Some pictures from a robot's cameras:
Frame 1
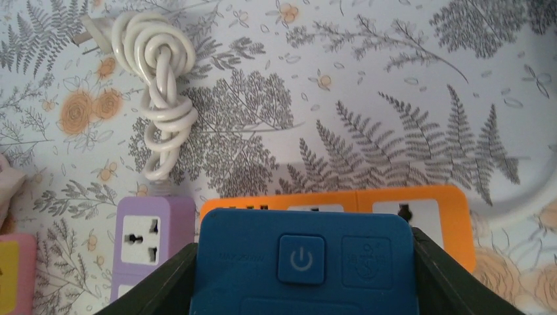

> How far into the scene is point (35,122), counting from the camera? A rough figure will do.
12 inches
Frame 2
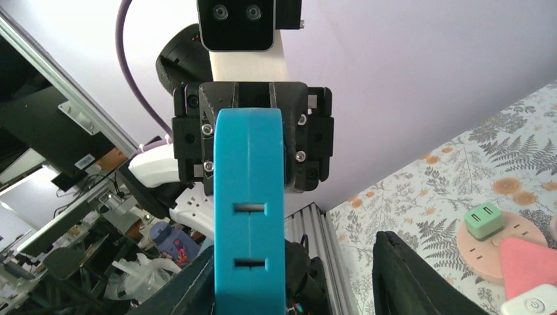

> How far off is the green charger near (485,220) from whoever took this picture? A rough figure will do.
15 inches
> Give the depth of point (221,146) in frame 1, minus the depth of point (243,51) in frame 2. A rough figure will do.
2 inches
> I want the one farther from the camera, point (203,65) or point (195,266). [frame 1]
point (203,65)
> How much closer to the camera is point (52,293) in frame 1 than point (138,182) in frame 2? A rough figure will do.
8 inches
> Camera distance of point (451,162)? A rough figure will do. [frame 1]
7 inches
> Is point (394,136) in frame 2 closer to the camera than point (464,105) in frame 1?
nope
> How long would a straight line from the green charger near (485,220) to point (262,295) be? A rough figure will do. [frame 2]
17 inches
